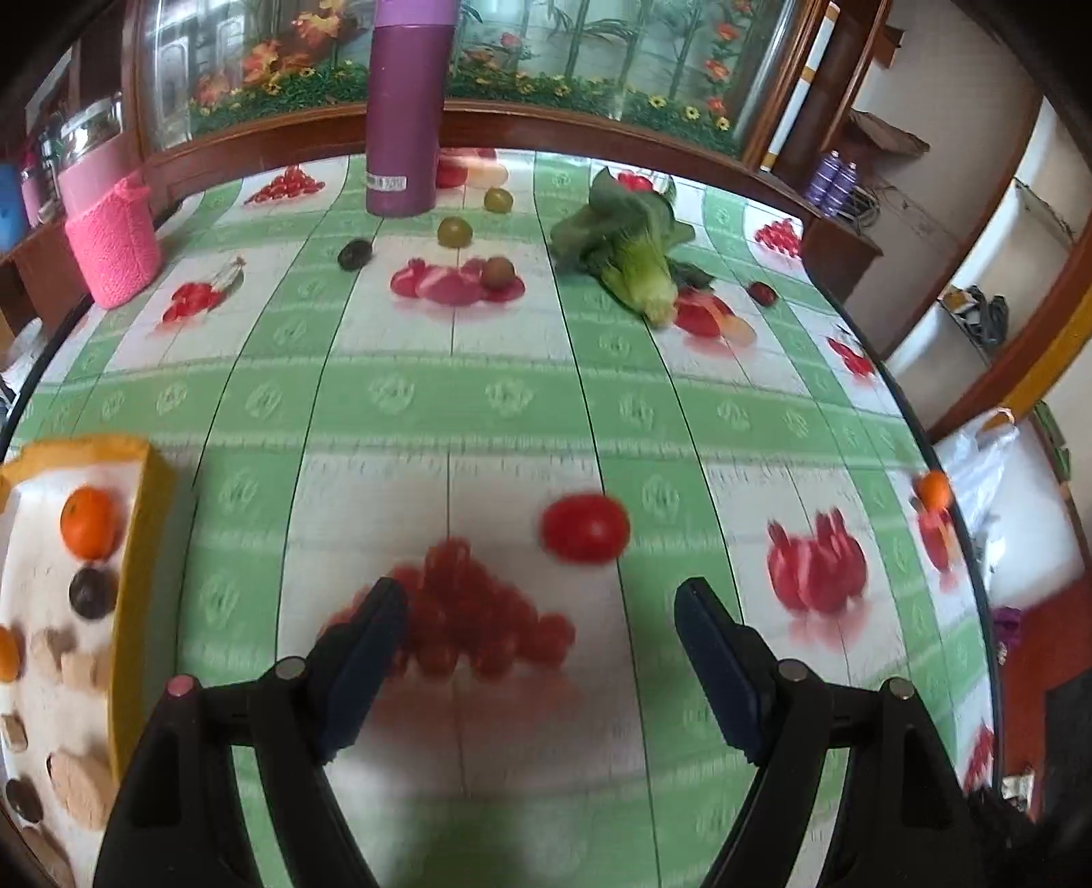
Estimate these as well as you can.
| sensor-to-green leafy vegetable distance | 244 mm. |
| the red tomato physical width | 34 mm. |
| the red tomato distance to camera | 146 mm. |
